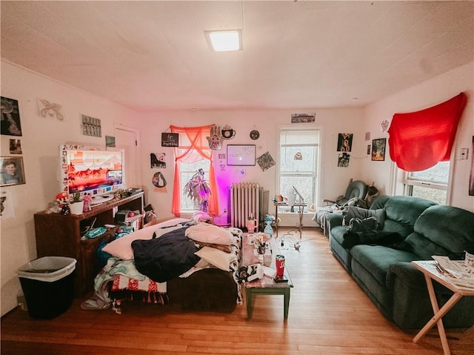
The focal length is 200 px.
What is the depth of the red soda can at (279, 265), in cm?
184.3
